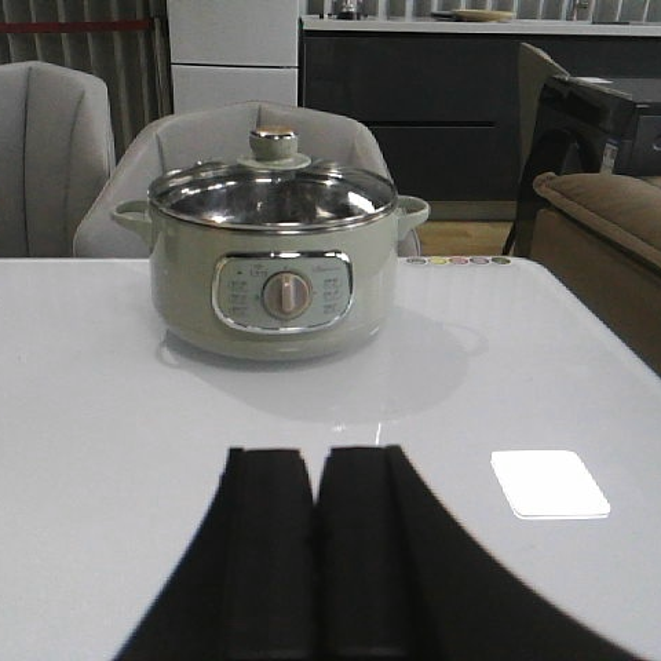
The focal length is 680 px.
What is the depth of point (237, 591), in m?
0.083
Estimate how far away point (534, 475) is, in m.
0.498
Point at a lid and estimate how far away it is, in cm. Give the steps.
Location: (289, 193)
Opposite edges: (152, 186), (395, 198)
Apparent size = √((395 - 152)² + (198 - 186)²) = 243 px
True size ≈ 23.5 cm
Distance = focal length · true size / apparent size = 680 · 23.5 / 243 = 65.8 cm
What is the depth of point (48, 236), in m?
1.492
